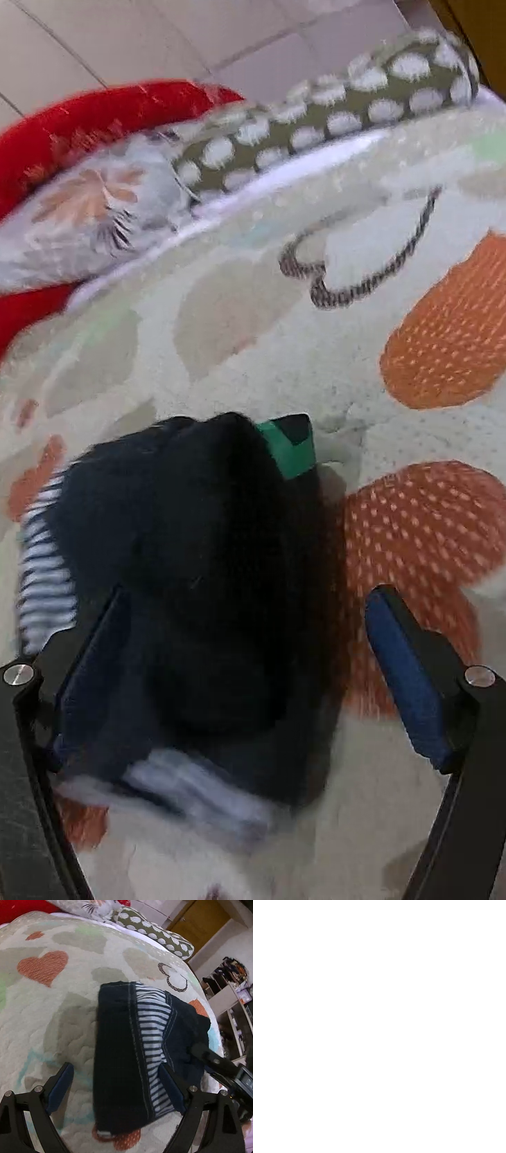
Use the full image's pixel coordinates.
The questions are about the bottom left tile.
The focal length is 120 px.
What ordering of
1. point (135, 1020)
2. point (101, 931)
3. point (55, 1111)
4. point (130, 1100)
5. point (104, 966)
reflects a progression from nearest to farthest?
point (55, 1111) → point (130, 1100) → point (135, 1020) → point (104, 966) → point (101, 931)

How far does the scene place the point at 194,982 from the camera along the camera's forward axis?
1.287ft

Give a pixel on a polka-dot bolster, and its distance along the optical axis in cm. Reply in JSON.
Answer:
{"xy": [156, 933], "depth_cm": 39.5}

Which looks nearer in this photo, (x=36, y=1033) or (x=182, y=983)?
(x=36, y=1033)

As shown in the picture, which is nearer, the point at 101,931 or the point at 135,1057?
the point at 135,1057

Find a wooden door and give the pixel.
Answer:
[201,921]

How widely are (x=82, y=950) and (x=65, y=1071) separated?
214 millimetres

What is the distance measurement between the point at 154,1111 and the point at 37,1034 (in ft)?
0.449

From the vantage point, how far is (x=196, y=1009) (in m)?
0.278

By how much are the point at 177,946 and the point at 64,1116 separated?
25.73 inches

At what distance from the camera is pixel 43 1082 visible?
0.084m

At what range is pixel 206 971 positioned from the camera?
1.988 meters

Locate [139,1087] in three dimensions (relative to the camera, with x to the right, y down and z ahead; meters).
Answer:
(0.011, 0.049, 0.087)

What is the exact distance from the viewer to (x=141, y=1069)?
92 mm

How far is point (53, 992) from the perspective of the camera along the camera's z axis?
0.421ft

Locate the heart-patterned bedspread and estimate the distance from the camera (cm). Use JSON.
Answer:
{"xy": [19, 1017], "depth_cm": 9.6}

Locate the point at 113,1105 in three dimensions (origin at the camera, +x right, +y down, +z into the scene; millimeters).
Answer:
(-9, 66, 84)

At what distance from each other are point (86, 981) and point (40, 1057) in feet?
0.395

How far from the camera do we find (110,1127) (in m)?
0.078

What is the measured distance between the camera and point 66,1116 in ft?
0.257
